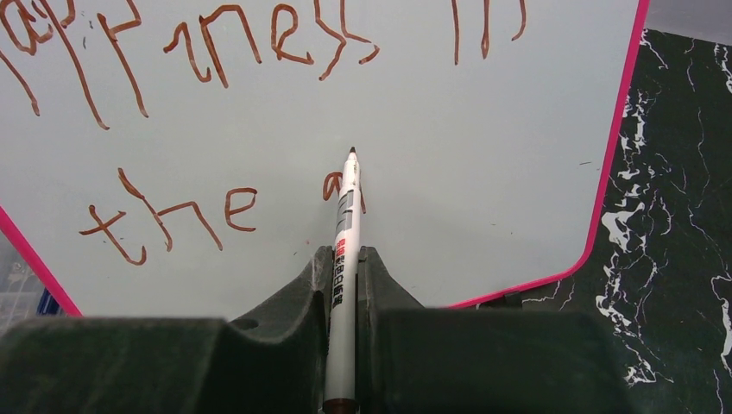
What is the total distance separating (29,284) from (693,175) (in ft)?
1.893

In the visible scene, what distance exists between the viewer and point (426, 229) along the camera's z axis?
240 mm

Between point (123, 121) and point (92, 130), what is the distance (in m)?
0.015

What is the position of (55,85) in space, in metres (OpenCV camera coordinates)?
(-0.134, -0.054, 0.160)

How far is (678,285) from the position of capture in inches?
12.42

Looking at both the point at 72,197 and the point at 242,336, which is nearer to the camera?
the point at 242,336

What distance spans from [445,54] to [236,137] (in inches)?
4.48

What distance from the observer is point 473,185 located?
23.1 centimetres

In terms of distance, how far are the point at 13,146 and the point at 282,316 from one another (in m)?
0.175

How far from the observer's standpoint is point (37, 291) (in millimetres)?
261

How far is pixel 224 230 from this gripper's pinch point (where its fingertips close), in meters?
0.095

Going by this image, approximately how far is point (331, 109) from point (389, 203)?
0.067m

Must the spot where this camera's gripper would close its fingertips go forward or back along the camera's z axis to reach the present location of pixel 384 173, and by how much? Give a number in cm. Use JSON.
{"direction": "forward", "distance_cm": 6.6}

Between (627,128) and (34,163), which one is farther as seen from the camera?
(627,128)

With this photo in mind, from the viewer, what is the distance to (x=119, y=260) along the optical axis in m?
0.205

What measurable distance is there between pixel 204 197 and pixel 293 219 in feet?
0.162

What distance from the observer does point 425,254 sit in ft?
0.818

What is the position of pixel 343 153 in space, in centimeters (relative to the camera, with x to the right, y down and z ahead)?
(-1.3, -3.1, 20.3)

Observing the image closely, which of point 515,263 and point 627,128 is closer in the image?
point 515,263

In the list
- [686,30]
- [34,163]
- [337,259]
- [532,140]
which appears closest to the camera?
[337,259]

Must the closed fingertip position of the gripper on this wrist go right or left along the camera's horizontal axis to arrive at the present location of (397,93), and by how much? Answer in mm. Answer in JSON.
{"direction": "right", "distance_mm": 24}

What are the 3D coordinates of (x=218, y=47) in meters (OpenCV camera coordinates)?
(-0.066, -0.073, 0.167)

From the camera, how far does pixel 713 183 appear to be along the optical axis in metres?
0.360

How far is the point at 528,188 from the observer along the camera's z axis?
0.242m

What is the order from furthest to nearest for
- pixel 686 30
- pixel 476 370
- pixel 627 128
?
pixel 686 30, pixel 627 128, pixel 476 370

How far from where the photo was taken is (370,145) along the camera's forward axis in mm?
205

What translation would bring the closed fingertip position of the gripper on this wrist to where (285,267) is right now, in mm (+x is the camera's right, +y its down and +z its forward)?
(-42, 18, 82)
